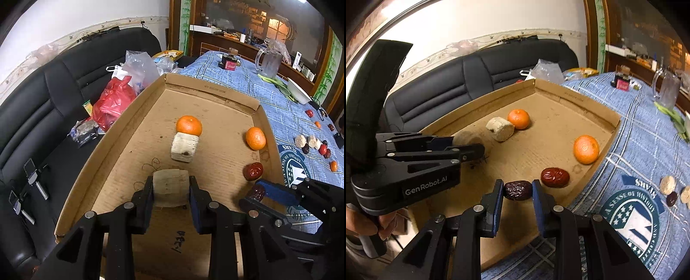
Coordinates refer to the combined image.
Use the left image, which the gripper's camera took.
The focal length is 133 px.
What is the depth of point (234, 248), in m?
0.042
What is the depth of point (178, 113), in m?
0.210
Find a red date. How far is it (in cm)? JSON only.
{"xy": [253, 171], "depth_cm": 13.8}
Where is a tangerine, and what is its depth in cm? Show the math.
Position in the image: (189, 125)
Opposite edges: (176, 122), (202, 127)
Apparent span = √((202 − 176)² + (127 − 122)²) = 26 px
True span ≈ 3.3 cm
Distance from the camera = focal length × true span / apparent span = 133 × 3.3 / 26 = 16.9 cm
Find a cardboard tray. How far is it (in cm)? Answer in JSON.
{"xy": [111, 138], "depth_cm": 13.3}
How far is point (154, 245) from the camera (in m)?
0.096
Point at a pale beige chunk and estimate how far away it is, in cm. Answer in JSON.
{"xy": [171, 187], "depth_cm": 9.9}
